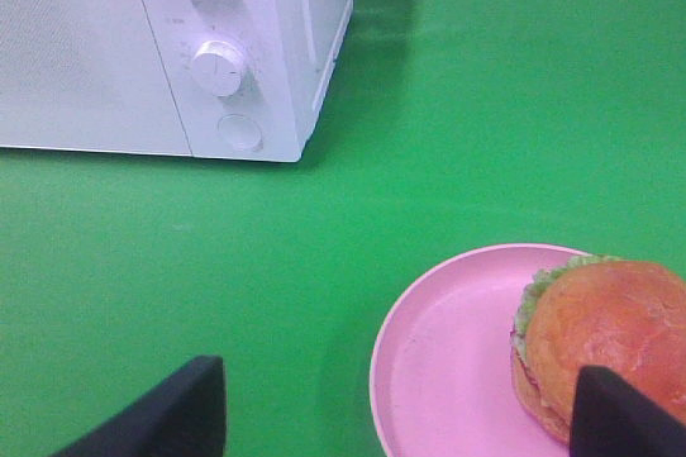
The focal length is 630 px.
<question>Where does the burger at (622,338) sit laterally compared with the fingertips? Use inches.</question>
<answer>right by 4.3 in</answer>
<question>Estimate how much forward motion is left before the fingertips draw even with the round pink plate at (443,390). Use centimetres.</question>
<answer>23.0 cm</answer>
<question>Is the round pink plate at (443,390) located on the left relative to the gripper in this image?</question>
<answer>nope</answer>
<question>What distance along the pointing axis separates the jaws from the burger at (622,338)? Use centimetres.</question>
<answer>16.6 cm</answer>
